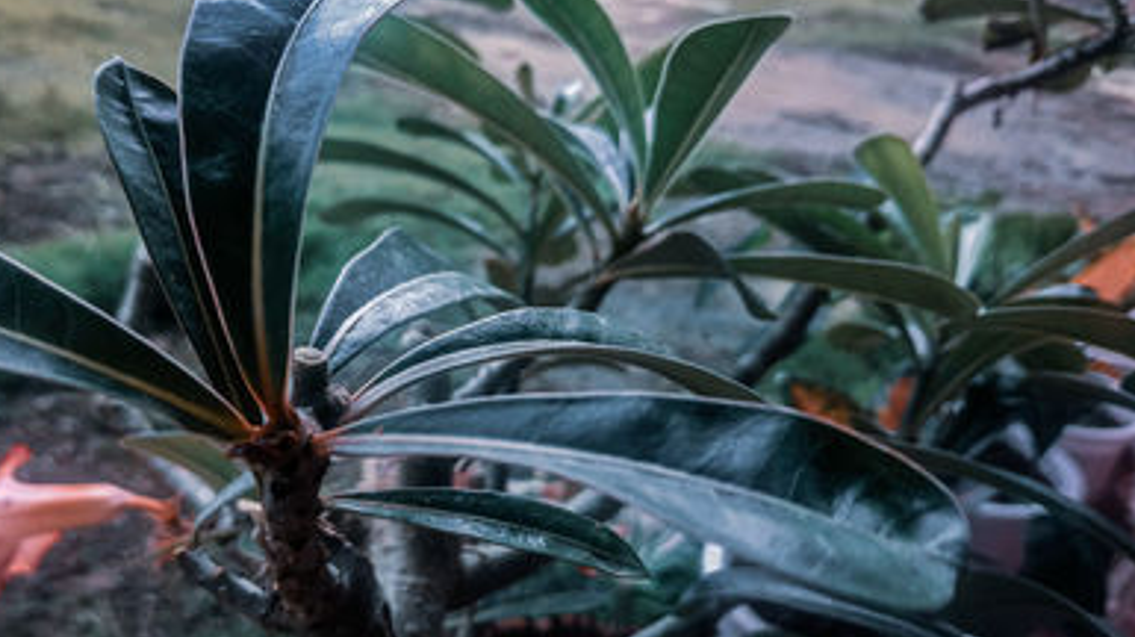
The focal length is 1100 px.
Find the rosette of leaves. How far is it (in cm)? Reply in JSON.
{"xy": [585, 151], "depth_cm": 34.9}
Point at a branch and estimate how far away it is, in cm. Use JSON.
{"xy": [1012, 86], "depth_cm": 39.7}
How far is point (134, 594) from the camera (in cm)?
39.4
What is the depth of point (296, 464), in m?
0.203
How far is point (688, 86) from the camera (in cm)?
32.1
